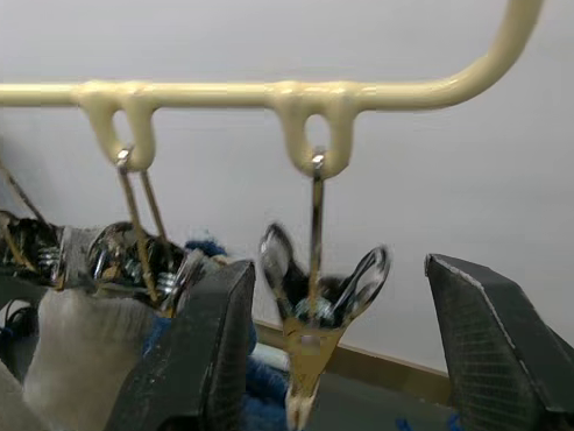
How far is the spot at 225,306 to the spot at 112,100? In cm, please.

10.6 cm

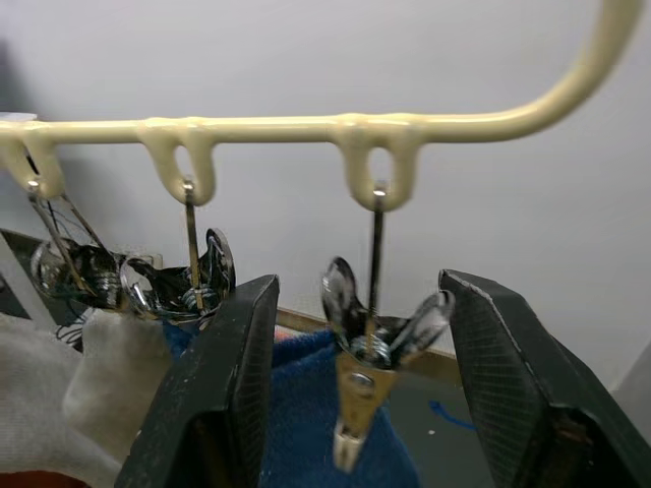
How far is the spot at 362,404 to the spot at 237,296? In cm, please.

5.2 cm

